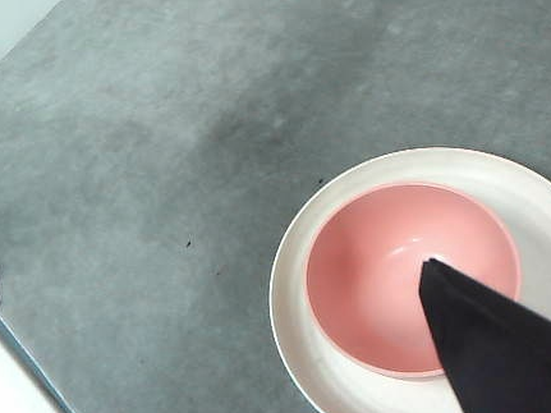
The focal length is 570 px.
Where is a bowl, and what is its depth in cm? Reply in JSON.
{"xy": [372, 244], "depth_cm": 39.5}
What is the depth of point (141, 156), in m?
0.577
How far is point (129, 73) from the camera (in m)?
0.671
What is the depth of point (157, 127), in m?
0.592
